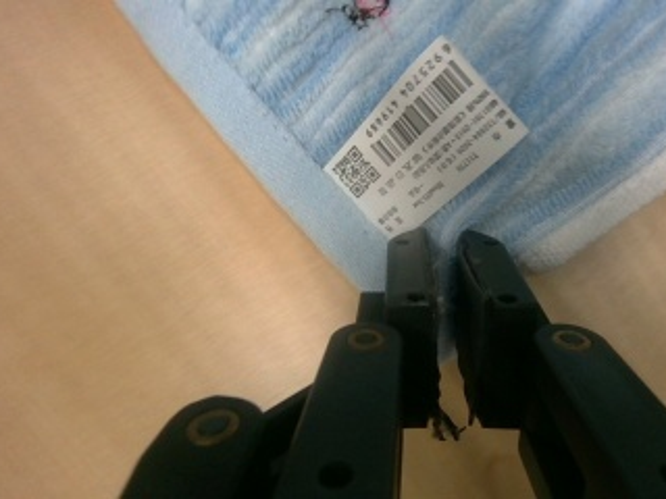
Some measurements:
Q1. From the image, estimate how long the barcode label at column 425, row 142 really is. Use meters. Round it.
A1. 0.04 m.

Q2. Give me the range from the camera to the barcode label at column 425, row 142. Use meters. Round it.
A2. 0.10 m.

